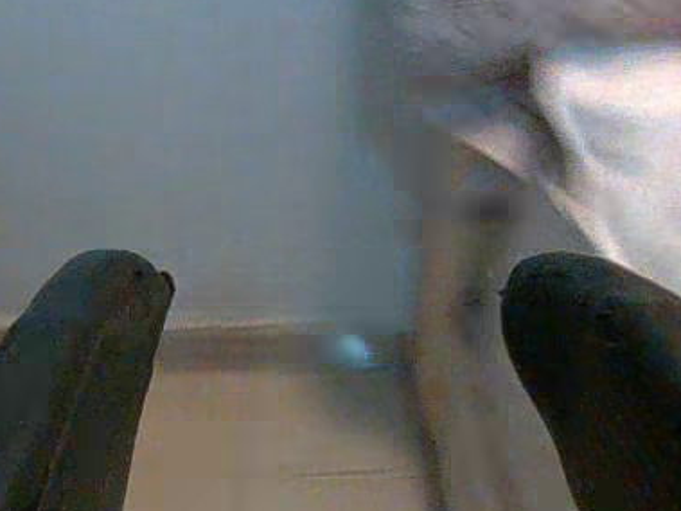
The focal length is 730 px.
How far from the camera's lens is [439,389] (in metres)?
0.879

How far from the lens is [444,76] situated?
1.873 feet

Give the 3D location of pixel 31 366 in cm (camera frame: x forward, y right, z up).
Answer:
(6.8, -2.9, -1.1)

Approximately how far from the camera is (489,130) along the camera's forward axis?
1.870 feet

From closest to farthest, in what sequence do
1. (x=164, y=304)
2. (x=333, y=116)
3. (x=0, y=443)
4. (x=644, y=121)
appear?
(x=0, y=443) → (x=164, y=304) → (x=644, y=121) → (x=333, y=116)

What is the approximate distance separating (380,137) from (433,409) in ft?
1.093

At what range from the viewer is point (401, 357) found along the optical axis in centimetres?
102.9

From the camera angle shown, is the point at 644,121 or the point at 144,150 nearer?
the point at 644,121

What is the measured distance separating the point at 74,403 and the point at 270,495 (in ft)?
2.893

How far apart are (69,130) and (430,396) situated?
0.539 meters

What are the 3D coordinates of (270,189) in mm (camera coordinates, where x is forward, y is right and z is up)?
(878, -86, 80)

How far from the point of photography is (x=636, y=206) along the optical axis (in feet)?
1.453

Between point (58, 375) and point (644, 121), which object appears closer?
point (58, 375)

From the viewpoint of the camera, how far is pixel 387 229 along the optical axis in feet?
3.002

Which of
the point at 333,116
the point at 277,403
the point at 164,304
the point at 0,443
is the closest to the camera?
the point at 0,443

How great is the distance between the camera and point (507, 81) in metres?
0.560

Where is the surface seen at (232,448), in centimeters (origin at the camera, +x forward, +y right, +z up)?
(94.7, -14.0, -24.8)

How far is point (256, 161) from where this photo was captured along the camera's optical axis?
85.7 cm

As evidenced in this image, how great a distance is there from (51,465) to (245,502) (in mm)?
887

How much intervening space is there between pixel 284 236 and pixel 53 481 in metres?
0.858

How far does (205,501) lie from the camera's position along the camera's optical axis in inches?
35.41

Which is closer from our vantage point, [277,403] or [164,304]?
[164,304]
